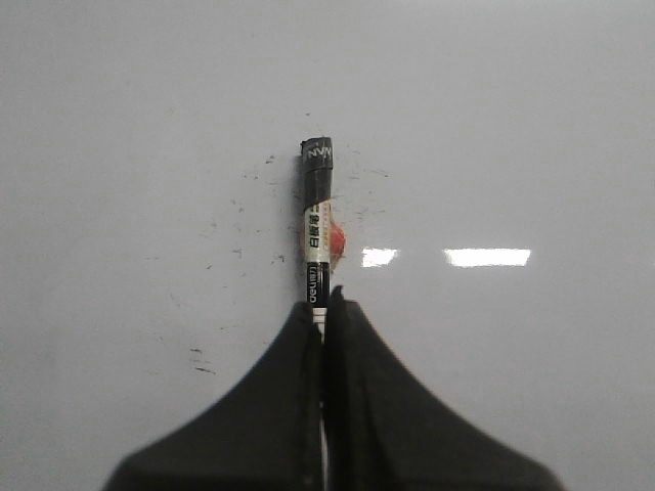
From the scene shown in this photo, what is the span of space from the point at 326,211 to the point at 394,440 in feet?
0.828

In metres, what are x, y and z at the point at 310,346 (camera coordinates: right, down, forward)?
(-0.004, 0.026, 0.107)

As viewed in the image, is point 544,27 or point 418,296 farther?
point 544,27

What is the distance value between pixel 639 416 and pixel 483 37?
0.892ft

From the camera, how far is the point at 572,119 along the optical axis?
0.351 meters

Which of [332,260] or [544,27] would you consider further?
[544,27]

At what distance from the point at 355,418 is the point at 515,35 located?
34.9cm

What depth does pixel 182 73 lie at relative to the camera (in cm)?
35.3

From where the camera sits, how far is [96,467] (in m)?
0.325

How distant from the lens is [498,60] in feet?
1.166

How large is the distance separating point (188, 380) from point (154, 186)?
13.0cm

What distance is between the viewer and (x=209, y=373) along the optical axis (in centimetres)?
32.8

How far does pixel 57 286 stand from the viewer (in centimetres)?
33.3

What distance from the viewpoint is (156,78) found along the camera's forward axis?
352mm

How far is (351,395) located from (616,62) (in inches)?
14.40

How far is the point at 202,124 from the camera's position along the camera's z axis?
34.7cm

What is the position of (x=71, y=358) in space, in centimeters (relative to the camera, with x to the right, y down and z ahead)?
(-16.7, 8.8, 32.8)

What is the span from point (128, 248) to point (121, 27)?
0.158 m

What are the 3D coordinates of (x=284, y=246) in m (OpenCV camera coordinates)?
(-0.030, 0.016, 0.337)

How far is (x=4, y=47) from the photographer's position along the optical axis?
0.358 m
